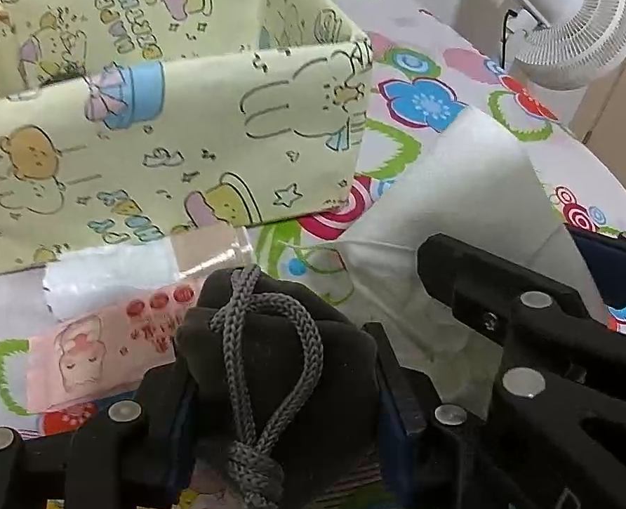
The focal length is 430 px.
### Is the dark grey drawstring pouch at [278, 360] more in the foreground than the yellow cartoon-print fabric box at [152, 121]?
Yes

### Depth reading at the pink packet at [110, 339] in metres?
0.164

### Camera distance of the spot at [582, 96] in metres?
1.062

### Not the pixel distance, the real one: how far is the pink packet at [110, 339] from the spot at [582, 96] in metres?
1.374

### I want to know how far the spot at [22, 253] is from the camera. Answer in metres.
0.170

